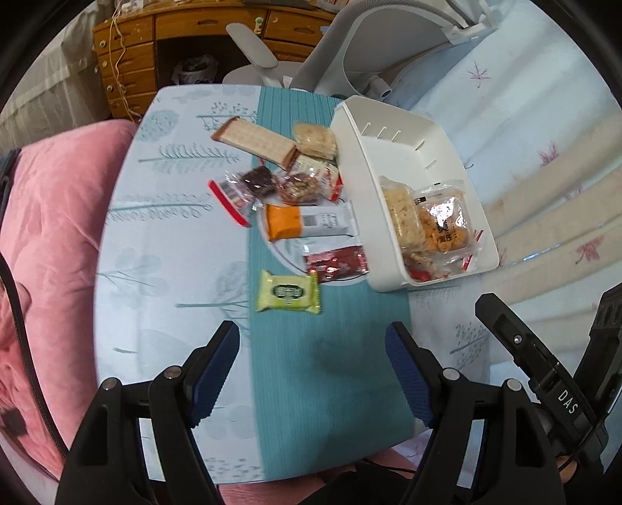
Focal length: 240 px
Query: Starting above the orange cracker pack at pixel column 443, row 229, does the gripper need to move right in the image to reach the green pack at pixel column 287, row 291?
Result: no
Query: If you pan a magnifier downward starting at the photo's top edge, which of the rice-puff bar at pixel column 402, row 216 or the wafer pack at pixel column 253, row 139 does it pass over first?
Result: the wafer pack
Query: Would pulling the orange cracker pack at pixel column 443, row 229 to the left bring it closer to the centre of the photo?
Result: yes
